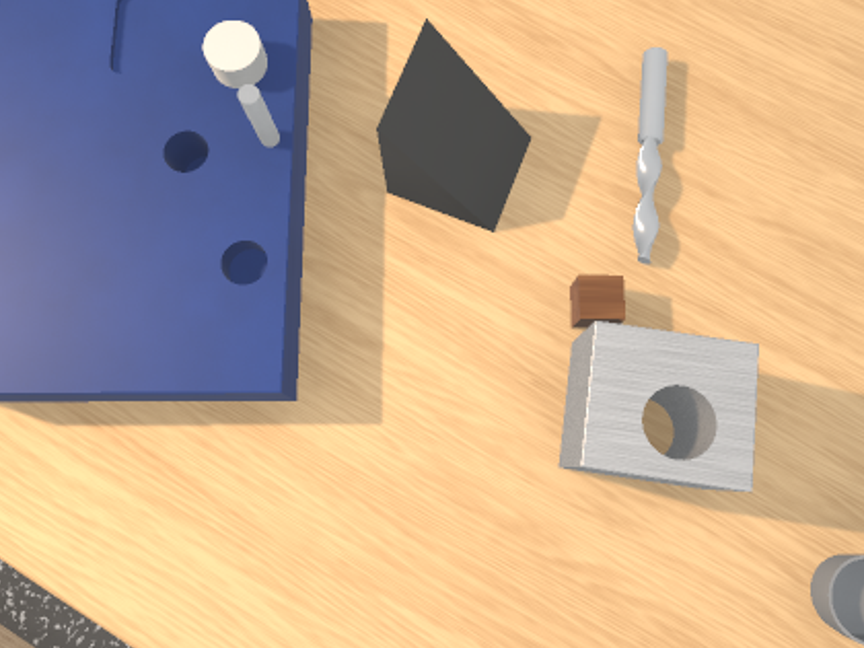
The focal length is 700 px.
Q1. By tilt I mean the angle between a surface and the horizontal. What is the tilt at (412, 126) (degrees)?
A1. ~50 deg

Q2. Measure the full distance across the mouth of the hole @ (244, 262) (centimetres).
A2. ~2 centimetres

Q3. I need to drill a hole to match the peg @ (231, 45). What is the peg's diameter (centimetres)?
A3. ~3 centimetres

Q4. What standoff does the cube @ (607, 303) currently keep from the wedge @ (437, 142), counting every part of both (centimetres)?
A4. ~5 centimetres

